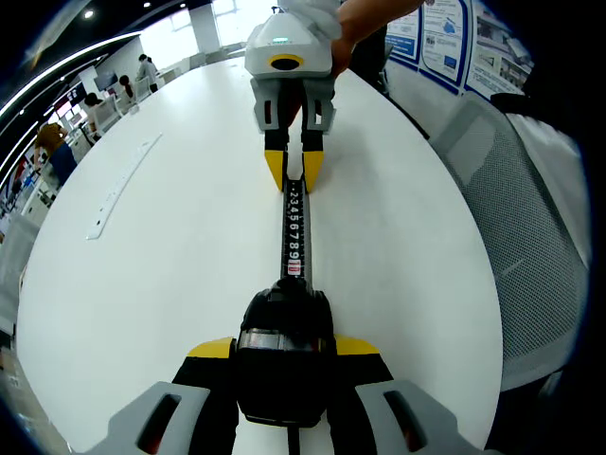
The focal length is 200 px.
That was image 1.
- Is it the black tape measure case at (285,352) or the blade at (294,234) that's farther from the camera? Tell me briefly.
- The blade is more distant.
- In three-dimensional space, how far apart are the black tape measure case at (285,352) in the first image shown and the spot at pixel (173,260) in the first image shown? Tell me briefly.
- Roughly 17.0 centimeters in a straight line.
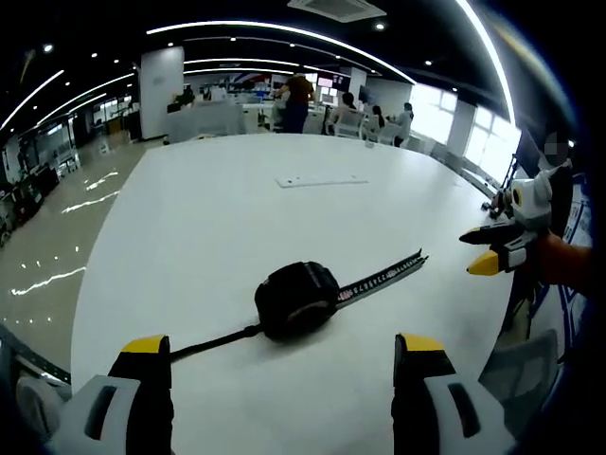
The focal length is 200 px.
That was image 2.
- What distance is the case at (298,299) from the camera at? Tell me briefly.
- 17.1 centimeters, roughly.
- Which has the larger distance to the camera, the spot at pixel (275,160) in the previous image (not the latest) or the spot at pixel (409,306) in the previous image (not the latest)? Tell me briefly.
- Probably the spot at pixel (275,160) in the previous image (not the latest).
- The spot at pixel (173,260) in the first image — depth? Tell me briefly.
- Approximately 19.1 centimeters.
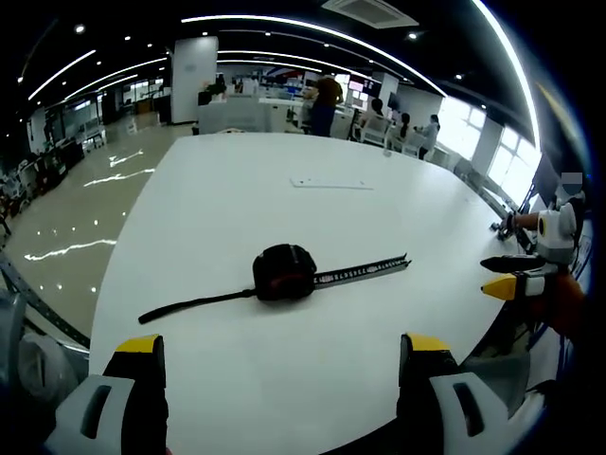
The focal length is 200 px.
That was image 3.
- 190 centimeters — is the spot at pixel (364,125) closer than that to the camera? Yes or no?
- no
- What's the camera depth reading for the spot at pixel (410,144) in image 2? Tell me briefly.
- The camera is 416.8 centimeters from the spot at pixel (410,144) in image 2.
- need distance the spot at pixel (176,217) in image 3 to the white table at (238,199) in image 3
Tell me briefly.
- Straight line: 15.5 centimeters.
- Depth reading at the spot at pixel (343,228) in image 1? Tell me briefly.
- Roughly 19.8 centimeters from the viewpoint.
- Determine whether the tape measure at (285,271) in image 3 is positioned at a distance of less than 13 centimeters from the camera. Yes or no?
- no
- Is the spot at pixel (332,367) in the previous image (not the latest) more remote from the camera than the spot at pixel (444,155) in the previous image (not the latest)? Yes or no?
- no
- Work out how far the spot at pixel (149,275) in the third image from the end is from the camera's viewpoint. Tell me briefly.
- It's 18.3 centimeters away.
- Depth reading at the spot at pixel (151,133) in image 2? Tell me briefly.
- I'd say 370.1 centimeters.
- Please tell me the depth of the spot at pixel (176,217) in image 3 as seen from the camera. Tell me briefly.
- It's roughly 39.3 centimeters from the lens.
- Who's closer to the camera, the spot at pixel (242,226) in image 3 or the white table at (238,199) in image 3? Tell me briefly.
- The spot at pixel (242,226) in image 3 sits closer.
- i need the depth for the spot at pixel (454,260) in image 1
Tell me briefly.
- 17.0 centimeters or so.
